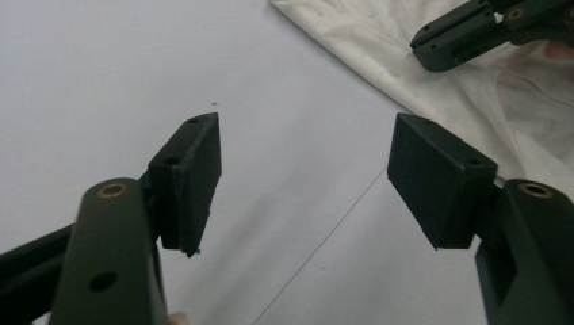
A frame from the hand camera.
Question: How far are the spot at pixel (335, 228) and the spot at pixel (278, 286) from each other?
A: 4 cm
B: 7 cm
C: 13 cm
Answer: A

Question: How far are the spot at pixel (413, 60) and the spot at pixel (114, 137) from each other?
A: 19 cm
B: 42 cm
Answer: A

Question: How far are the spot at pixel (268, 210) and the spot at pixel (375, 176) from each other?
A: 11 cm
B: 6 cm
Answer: B

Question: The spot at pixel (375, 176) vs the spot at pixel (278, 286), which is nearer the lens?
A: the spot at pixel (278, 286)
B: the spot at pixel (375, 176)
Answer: A

